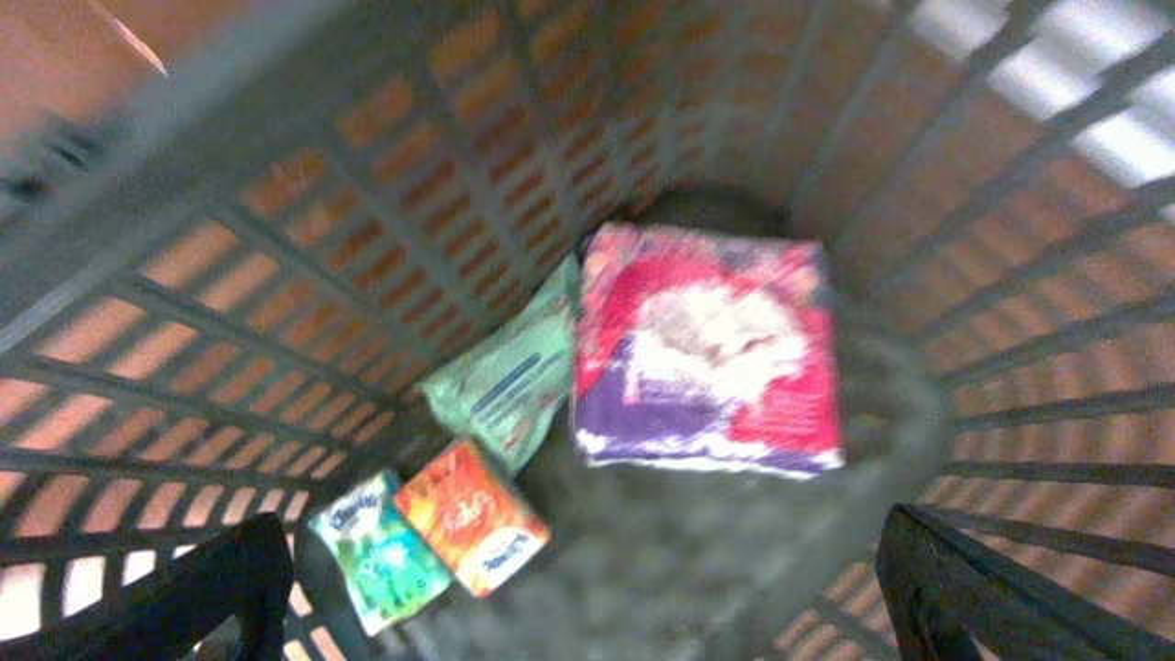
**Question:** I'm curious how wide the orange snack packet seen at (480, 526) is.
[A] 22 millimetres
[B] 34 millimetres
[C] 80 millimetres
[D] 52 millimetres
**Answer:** D

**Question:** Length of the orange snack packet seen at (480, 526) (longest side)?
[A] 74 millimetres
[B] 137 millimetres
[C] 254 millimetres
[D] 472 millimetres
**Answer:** A

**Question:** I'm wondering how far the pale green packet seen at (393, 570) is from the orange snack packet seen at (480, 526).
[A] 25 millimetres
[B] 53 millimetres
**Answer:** B

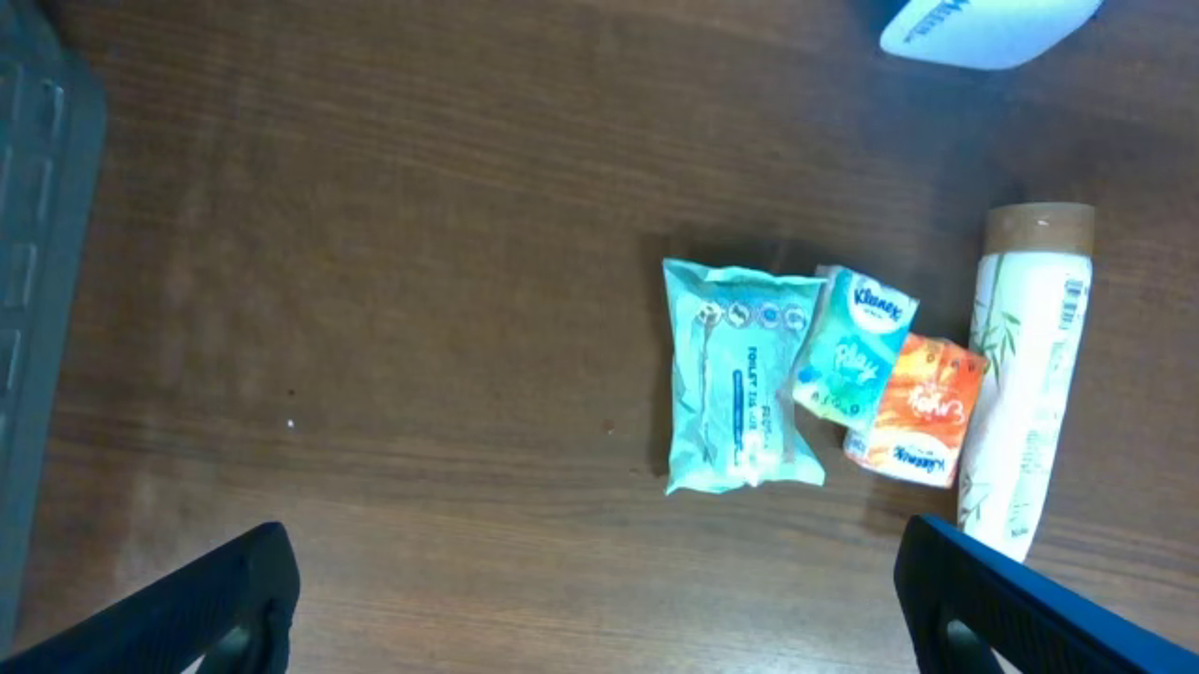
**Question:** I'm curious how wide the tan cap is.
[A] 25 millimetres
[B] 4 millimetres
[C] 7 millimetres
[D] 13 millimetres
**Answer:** A

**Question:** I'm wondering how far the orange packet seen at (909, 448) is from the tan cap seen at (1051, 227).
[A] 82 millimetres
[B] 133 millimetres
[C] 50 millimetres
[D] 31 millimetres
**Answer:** B

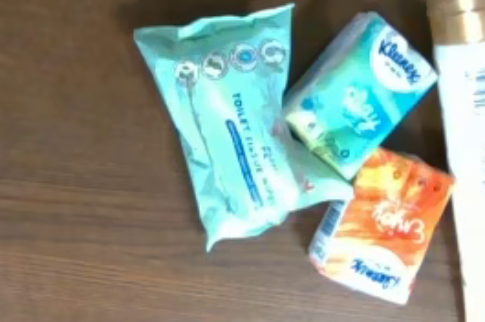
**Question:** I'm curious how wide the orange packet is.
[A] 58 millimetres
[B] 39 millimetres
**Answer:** A

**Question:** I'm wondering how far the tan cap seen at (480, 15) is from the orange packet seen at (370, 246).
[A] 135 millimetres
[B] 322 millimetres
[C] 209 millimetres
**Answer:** A

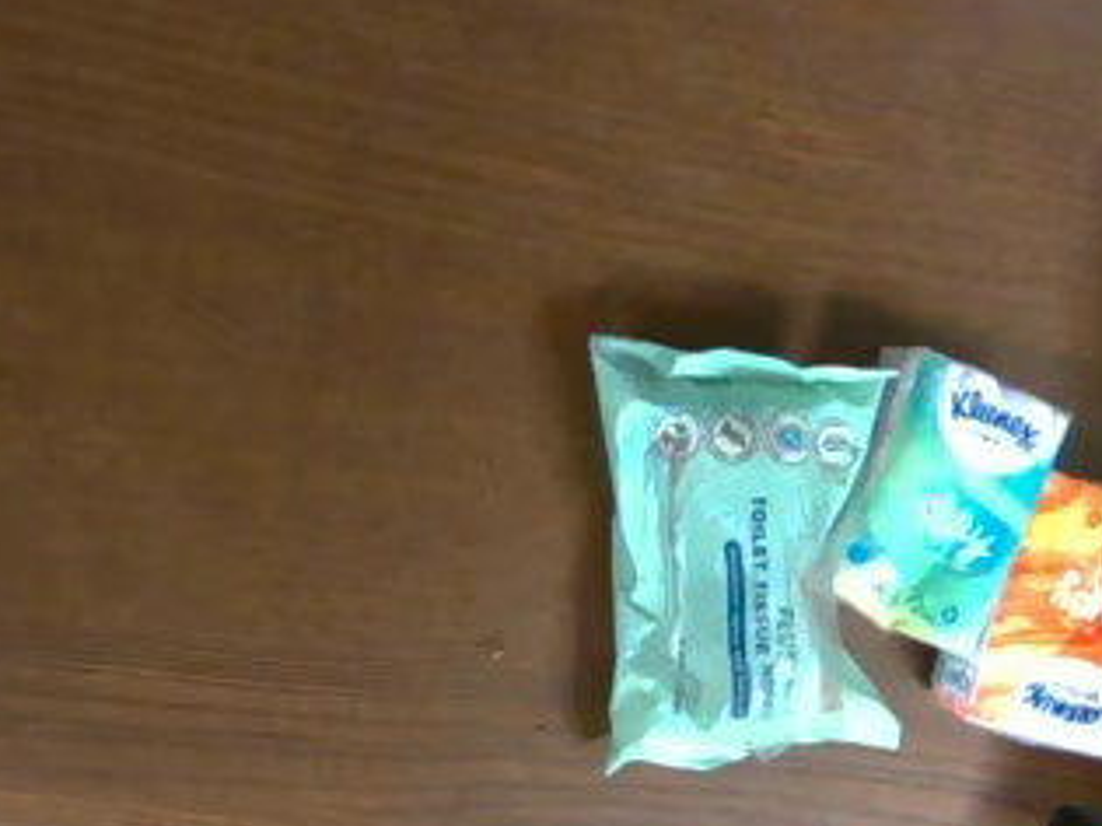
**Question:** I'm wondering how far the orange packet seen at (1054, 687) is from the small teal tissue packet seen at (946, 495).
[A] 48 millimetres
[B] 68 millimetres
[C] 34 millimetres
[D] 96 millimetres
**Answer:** B

